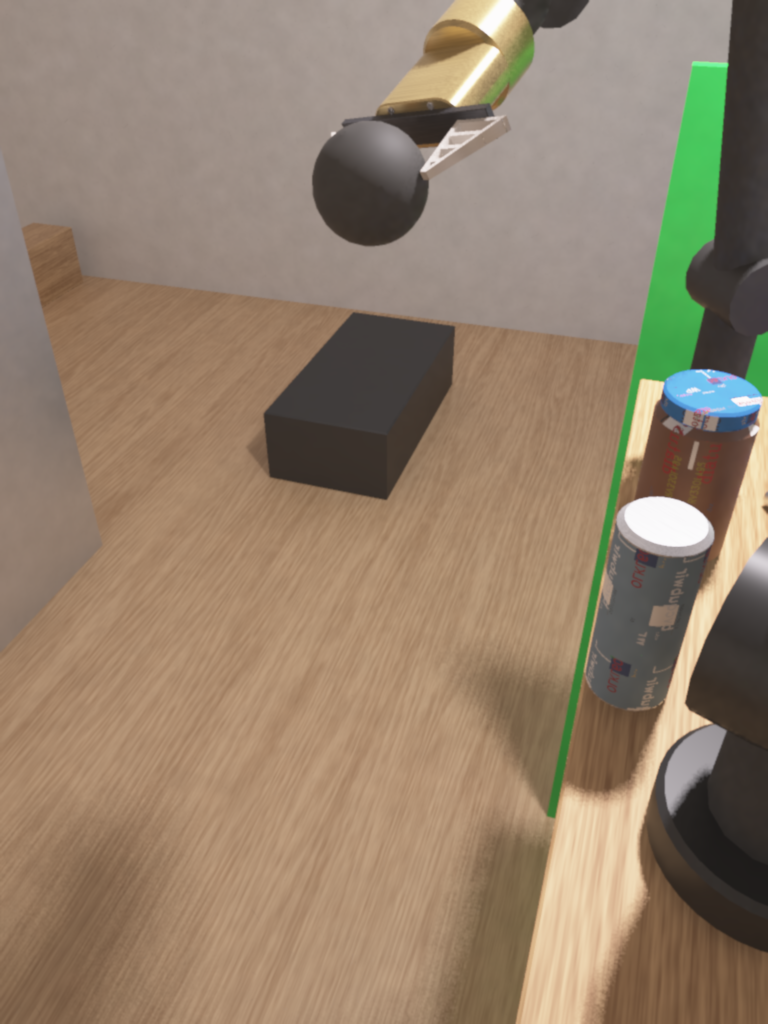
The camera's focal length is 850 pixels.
How far do you reckon the can at pixel 647,601 is from the spot at 725,710? Give it in centimetres. Number only. -> 11.0
Depth to the ball at pixel 369,183, please. Give it in centimetres. Number only. -> 50.3
The jar at pixel 701,445 or the can at pixel 647,601: which one is farther away from the camera? -> jar
What's the distance from my viewpoint to the spot at 554,409? Give it in centimetres. Number only. -> 268.0
From the camera, how far is the spot at 725,710? Give it in centimetres. Number only. -> 37.5
